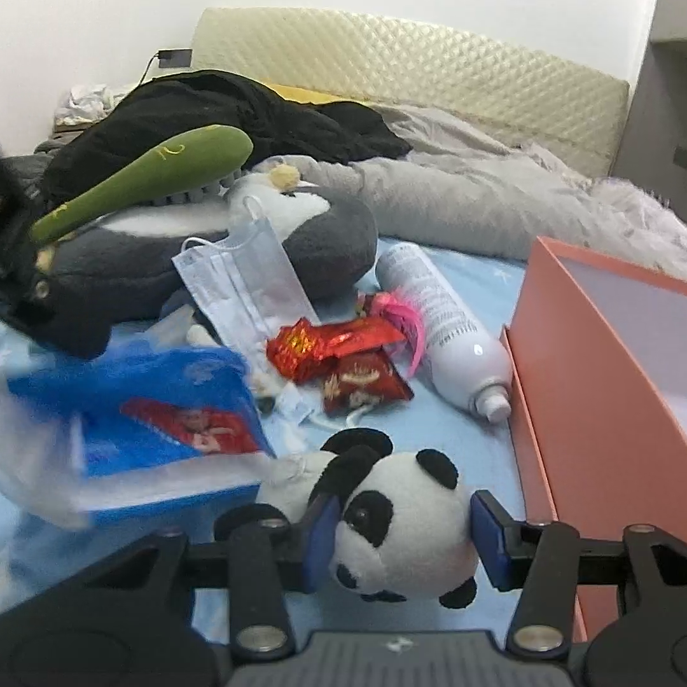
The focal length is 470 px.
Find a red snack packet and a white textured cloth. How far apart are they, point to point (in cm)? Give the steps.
Red snack packet: pixel (363, 379), depth ≈ 32.2 cm
White textured cloth: pixel (465, 193), depth ≈ 60.4 cm
Offset across the image ≈ 28.5 cm
Depth offset = 60.4 - 32.2 = 28.2 cm
Distance = √(offset across the image² + depth offset²) = √(28.5² + 28.2²) = 40.1 cm
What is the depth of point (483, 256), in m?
0.633
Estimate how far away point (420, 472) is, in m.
0.143
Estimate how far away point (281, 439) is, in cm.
28.4
